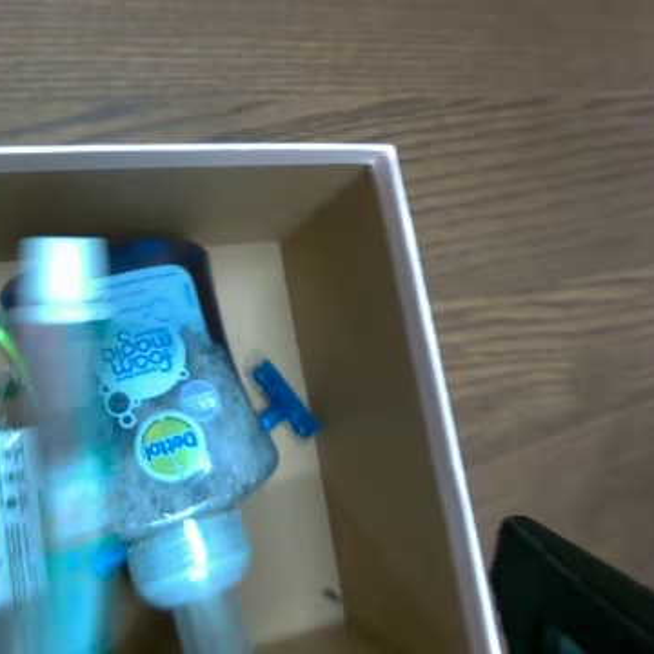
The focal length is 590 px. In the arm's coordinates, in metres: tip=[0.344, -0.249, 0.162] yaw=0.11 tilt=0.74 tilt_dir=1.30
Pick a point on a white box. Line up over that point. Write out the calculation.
White box: at (369, 564)
Where the gripper would land: (138, 497)
Gap right in the picture ≈ 0.103 m
Gap up in the picture ≈ -0.031 m
Picture right, in the arm's axes = (cos(yaw), sin(yaw)) = (cos(0.11), sin(0.11)) = (0.994, 0.110)
Picture up, in the arm's axes = (-sin(yaw), cos(yaw)) = (-0.110, 0.994)
Move = gap right × picture right + gap up × picture up = 0.103 × (0.994, 0.110) + (-0.031) × (-0.110, 0.994) = (0.106, -0.019) m
New position = tip + move = (0.344, -0.249) + (0.106, -0.019) = (0.450, -0.268) m
Length of the move = √(0.106² + (-0.019)²) = 0.108 m
Already lined up (within 0.02 m)? 0.108 ≥ 0.02, so no
